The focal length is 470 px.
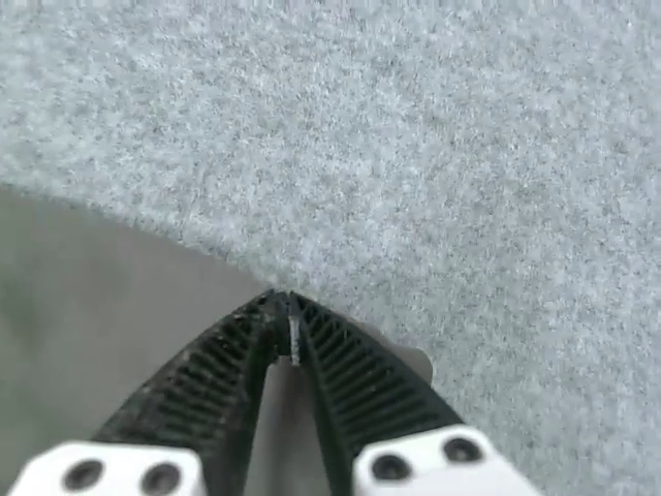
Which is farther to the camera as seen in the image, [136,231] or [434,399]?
[136,231]

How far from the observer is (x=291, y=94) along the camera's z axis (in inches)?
7.68

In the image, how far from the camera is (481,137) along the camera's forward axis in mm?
214

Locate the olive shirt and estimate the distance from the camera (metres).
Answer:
(92, 311), 0.165 metres

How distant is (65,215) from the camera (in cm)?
16.8

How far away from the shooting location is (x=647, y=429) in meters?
0.21

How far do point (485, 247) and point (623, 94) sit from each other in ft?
0.38

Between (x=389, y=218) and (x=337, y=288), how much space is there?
38mm

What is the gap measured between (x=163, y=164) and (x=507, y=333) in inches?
6.15

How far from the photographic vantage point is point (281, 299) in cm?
13.4

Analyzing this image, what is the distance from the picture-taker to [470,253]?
0.20m

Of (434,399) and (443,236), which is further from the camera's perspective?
(443,236)

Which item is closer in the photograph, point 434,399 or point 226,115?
point 434,399

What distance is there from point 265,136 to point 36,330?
0.11 metres

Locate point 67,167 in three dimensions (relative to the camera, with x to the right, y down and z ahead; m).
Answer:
(-0.093, -0.026, 0.171)

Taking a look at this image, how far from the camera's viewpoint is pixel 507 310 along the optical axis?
202 mm

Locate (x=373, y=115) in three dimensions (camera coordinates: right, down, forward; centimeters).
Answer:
(2.1, -5.4, 20.3)

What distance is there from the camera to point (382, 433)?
0.08 m
